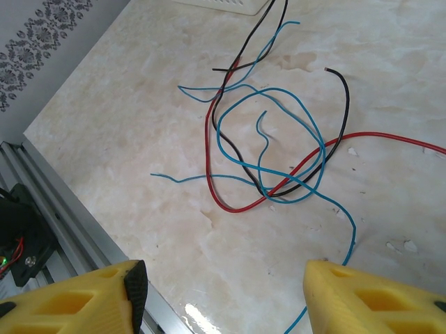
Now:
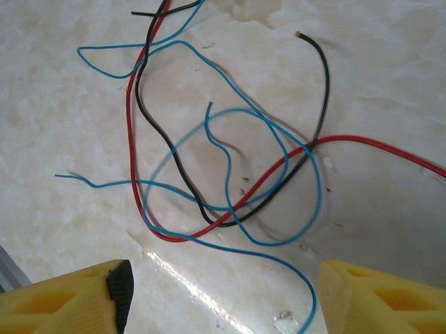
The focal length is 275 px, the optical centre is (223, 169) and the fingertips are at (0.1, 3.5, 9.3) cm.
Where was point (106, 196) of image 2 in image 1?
[185, 188]
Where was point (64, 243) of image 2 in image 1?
[151, 223]
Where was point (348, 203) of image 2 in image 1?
[369, 177]
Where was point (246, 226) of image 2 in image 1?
[291, 198]
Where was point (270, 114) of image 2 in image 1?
[309, 124]
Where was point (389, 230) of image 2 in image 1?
[402, 193]
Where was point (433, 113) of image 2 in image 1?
[428, 113]
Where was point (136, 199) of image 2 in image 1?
[209, 186]
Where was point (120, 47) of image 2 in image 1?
[203, 89]
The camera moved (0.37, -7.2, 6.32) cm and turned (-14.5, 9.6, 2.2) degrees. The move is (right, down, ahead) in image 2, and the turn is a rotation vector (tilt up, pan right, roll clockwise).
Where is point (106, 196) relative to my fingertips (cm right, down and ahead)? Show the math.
Match in image 1: (185, 188)
Lens distortion: small
With the camera's turn undone = (185, 188) rotated by (14.5, -9.6, -2.2) degrees = (135, 119)
Shift in y = 119 − 196 = -77 px
Pixels from centre = 119 − 169 = -50 px
Depth = (focal length × move down − pixels from centre × move ahead) / shift = (275 × (-7.2) − (-50) × 6.32) / (-77) = (-1980 − (-316)) / (-77) = -1664 / (-77) = 21.6 cm
Right of the camera = (x − centre x) × depth / focal length = (106 − 223) × 21.6 / 275 = -9.2 cm
Down from the camera = (y − centre y) × depth / focal length = (196 − 169) × 21.6 / 275 = 2.1 cm
Offset = (right, down, depth) − fingertips = (-9.2, 2.1, 21.6) − (0.1, 3.5, 9.3) = (-9.3, -1.4, 12.3) cm
Would the fingertips close on that exact spot? no
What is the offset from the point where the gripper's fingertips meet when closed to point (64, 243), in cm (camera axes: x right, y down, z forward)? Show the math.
Match in image 1: (151, 223)
Lens distortion: small
With the camera's turn undone = (151, 223) rotated by (14.5, -9.6, -2.2) degrees = (102, 157)
Shift in y = 157 − 243 = -86 px
Pixels from centre = 157 − 169 = -12 px
Depth = (focal length × move down − pixels from centre × move ahead) / shift = (275 × (-7.2) − (-12) × 6.32) / (-86) = (-1980 − (-75.84)) / (-86) = -1904.16 / (-86) = 22.1 cm
Right of the camera = (x − centre x) × depth / focal length = (64 − 223) × 22.1 / 275 = -12.8 cm
Down from the camera = (y − centre y) × depth / focal length = (243 − 169) × 22.1 / 275 = 5.9 cm
Offset = (right, down, depth) − fingertips = (-12.8, 5.9, 22.1) − (0.1, 3.5, 9.3) = (-12.9, 2.4, 12.8) cm
Would the fingertips close on that exact spot? no
